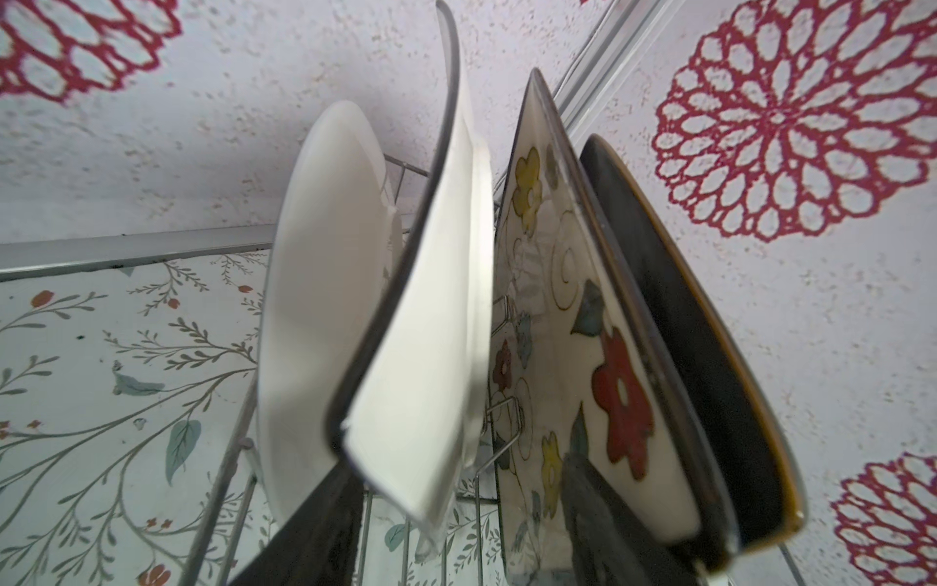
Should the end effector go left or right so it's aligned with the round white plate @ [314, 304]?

left

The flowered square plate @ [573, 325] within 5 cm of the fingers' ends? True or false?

false

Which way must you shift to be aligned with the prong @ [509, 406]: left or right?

right

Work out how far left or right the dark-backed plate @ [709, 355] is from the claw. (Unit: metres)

right 0.086

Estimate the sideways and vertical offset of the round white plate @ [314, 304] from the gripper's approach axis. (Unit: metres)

left 0.046, up 0.036

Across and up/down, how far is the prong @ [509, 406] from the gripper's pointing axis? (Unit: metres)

right 0.034, down 0.092

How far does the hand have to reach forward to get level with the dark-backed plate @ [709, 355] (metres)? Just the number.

0.029

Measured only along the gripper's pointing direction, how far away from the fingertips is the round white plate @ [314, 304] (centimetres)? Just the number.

2.8

